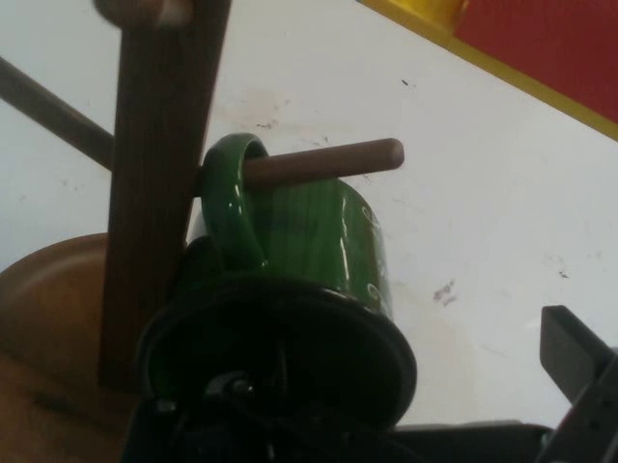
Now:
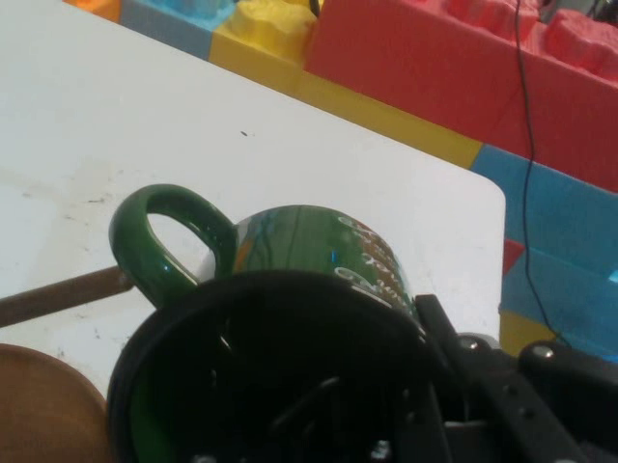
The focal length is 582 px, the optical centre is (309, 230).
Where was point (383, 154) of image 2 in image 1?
[548, 125]
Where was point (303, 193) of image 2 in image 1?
[464, 151]
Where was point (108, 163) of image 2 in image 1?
[276, 93]
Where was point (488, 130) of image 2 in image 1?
out of view
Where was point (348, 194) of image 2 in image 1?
[510, 159]
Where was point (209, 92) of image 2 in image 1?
[372, 38]
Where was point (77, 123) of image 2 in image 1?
[248, 51]
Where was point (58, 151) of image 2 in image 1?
[230, 75]
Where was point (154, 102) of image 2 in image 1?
[319, 41]
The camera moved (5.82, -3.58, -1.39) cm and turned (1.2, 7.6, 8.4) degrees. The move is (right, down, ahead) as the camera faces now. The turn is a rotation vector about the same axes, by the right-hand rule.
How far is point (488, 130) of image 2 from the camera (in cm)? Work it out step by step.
In image 1: out of view, so can't triangulate
Depth by eye ≈ 86.1 cm
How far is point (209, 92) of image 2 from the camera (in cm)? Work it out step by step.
In image 1: (372, 38)
Lens distortion: small
Without the rotation = (372, 38) rotated by (-1.2, -7.6, -8.4) degrees = (267, 50)
Shift in x = 267 − 209 = 58 px
Pixels from centre = 267 − 309 = -42 px
Depth = (focal length × move right − pixels from centre × move ahead) ÷ shift = (582 × 5.82 − (-42) × (-1.39)) ÷ 58 = (3387.24 − 58.38) ÷ 58 = 3328.86 ÷ 58 = 57.4 cm
